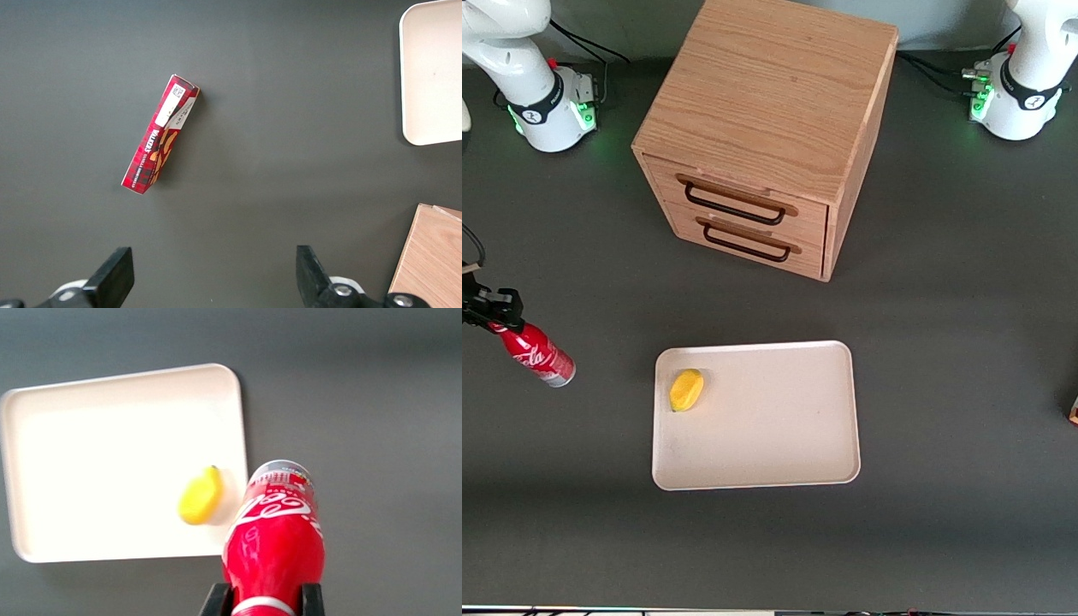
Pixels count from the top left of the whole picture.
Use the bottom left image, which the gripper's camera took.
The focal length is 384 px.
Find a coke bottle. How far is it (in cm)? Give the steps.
Pixel: (272, 561)
Opposite edges: (227, 582), (317, 583)
Apparent size = √((317 - 227)² + (583 - 582)²) = 90 px
True size ≈ 3.5 cm
Distance = focal length × true size / apparent size = 384 × 3.5 / 90 = 14.9 cm
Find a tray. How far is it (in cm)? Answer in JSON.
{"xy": [92, 503], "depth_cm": 55.3}
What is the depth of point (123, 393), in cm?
53.8
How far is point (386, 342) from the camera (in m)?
0.489
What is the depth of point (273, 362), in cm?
50.9
